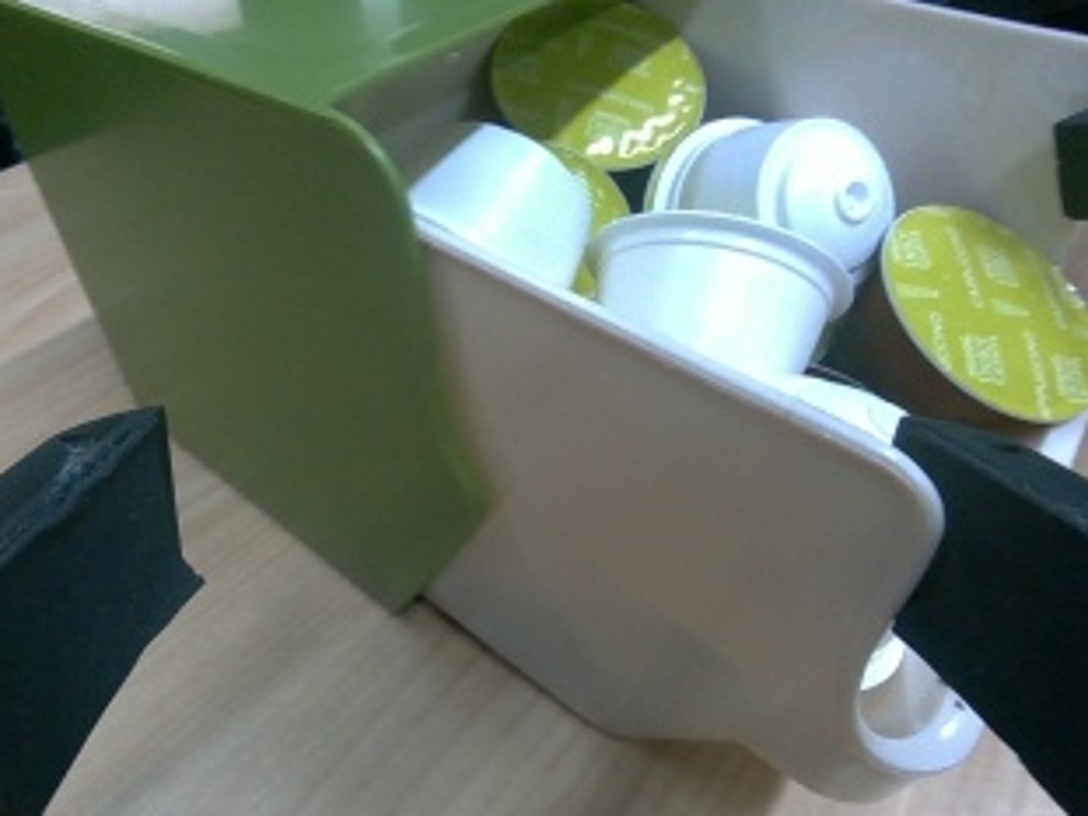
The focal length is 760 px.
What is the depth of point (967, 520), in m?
0.070
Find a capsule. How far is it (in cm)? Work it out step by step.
Pixel: (715, 285)
Opposite edges: (601, 231), (826, 328)
Size in the image = √((826 − 601)² + (328 − 231)²) = 245 px
Actual size ≈ 4.8 cm
Depth = focal length × actual size / size in the image = 760 × 4.8 / 245 = 14.9 cm
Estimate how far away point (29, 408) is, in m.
0.254
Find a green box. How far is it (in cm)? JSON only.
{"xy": [239, 295], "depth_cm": 14.7}
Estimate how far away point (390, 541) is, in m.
0.165
